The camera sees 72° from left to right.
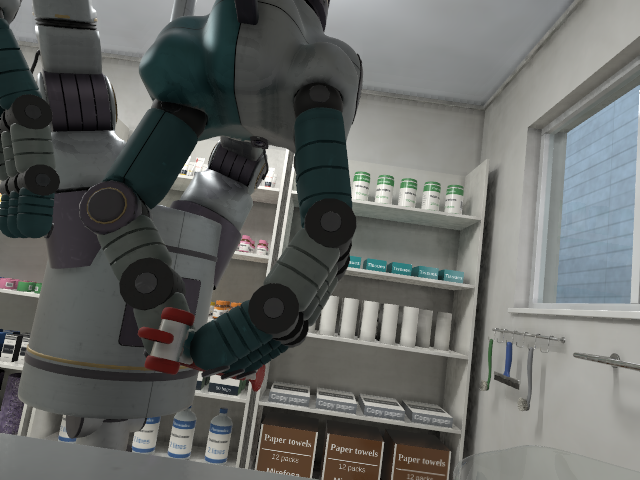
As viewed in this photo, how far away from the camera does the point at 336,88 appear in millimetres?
264

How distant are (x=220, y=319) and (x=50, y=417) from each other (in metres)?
2.79

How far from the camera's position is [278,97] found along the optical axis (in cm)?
27.9

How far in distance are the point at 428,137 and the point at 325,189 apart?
9.259 feet

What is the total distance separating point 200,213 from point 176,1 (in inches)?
21.36

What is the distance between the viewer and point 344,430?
95.75 inches

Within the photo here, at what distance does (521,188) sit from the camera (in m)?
2.20

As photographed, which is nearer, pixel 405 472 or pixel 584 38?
pixel 584 38

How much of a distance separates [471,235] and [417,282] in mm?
420

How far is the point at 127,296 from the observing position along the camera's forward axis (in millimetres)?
254

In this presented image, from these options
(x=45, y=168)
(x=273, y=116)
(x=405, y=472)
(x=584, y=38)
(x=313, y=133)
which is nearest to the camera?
(x=313, y=133)

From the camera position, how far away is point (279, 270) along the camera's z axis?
9.07 inches

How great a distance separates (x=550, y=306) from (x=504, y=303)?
0.31m

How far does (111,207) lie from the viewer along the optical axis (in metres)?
0.26

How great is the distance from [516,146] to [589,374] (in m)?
1.28

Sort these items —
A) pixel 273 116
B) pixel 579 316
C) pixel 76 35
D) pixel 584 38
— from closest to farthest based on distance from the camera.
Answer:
1. pixel 273 116
2. pixel 76 35
3. pixel 579 316
4. pixel 584 38

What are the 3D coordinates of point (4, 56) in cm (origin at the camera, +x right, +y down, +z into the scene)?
(-24.3, -14.1, 34.2)

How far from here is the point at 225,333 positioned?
21.8 cm

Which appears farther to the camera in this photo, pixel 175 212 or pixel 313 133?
pixel 175 212

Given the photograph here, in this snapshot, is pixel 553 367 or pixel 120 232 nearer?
pixel 120 232

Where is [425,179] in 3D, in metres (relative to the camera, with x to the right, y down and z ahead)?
(0.679, -0.389, 2.851)

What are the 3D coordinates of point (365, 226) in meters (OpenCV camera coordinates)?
(0.288, -0.085, 2.802)

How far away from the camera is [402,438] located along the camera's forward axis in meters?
2.44
